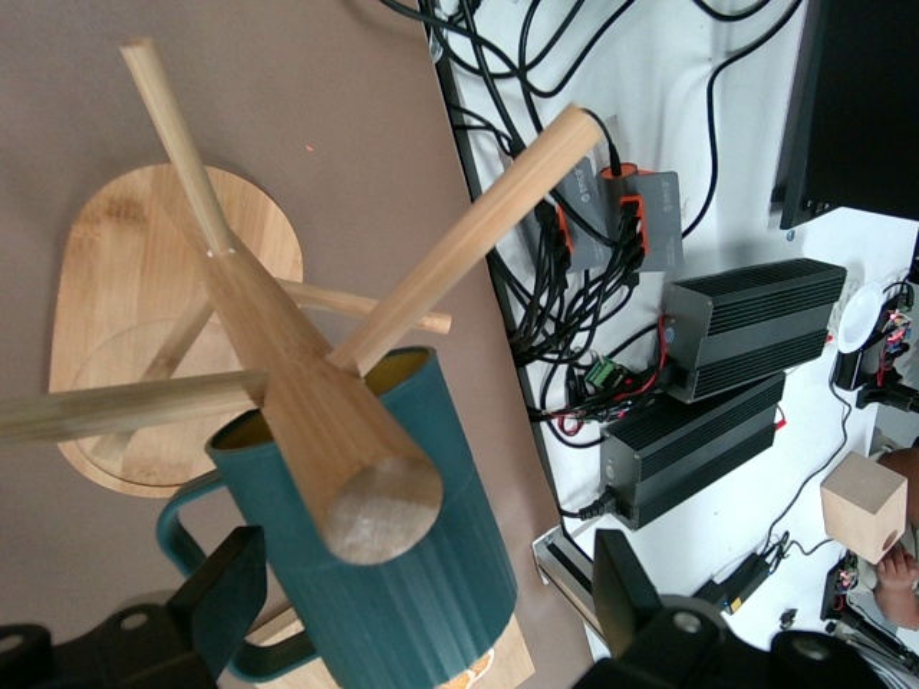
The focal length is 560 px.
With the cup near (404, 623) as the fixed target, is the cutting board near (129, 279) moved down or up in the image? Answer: down
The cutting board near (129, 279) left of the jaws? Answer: yes
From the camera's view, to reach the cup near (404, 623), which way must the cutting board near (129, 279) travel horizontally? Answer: right
